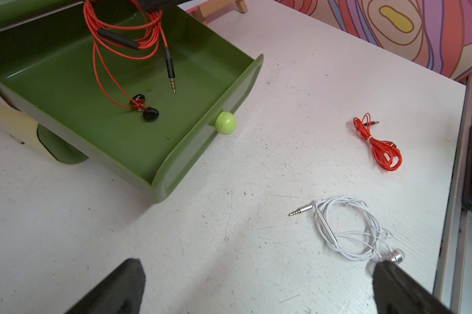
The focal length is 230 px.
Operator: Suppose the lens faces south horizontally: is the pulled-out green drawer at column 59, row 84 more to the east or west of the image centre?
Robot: East.
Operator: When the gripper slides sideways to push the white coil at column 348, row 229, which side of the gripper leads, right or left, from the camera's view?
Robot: Right.
